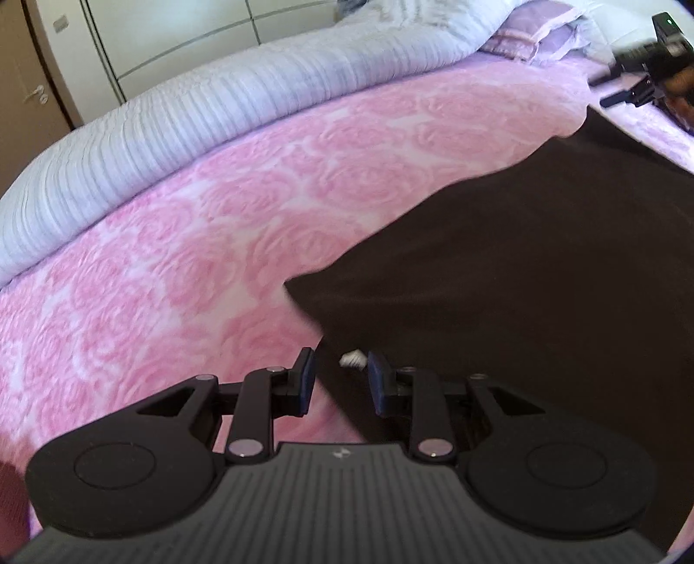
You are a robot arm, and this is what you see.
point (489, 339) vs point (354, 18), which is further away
point (354, 18)
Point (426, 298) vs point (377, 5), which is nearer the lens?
point (426, 298)
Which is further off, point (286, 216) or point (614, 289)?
point (286, 216)
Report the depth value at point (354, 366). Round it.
7 inches
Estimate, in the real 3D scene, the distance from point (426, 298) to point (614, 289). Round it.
6 inches
